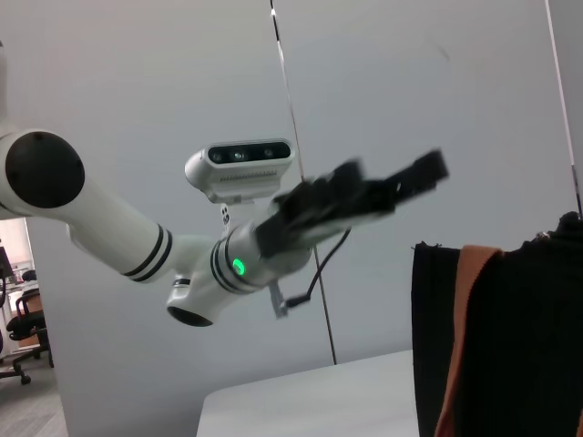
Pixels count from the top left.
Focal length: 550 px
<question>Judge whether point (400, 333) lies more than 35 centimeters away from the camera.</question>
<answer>yes</answer>
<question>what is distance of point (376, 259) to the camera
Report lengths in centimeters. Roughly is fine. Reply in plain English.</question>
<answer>Point (376, 259) has a depth from the camera of 80 centimeters.</answer>
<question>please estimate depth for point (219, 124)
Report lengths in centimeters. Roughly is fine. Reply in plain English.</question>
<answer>Looking through the camera, point (219, 124) is about 77 centimeters away.</answer>
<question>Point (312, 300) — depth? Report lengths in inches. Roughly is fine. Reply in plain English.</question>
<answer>Along the camera's viewing axis, point (312, 300) is 31 inches out.</answer>
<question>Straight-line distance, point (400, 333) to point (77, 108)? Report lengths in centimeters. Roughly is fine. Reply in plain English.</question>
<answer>The distance from point (400, 333) to point (77, 108) is 55 centimeters.</answer>
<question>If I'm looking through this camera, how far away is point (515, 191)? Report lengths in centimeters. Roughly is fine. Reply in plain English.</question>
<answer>Point (515, 191) has a depth from the camera of 81 centimeters.</answer>
